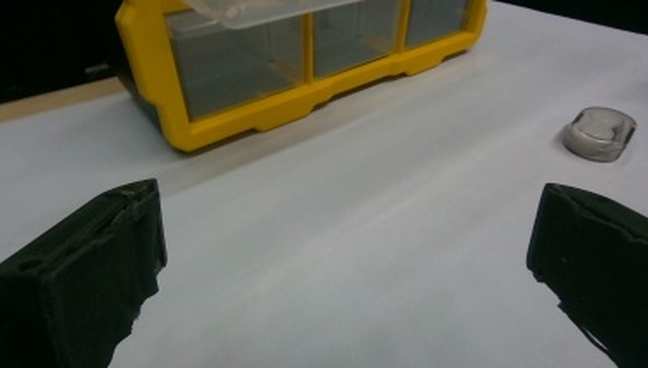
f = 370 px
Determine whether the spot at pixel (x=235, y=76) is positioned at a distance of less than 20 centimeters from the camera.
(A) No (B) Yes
A
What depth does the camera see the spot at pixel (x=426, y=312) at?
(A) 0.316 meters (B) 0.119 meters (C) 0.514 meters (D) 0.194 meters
D
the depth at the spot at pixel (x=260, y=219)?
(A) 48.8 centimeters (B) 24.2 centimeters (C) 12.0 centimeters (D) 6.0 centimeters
B
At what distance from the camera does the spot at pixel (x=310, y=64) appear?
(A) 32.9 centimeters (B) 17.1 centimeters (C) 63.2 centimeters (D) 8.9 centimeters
A
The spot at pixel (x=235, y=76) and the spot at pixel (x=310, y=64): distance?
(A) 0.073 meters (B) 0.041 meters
A
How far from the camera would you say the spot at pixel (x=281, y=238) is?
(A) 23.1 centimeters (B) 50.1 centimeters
A
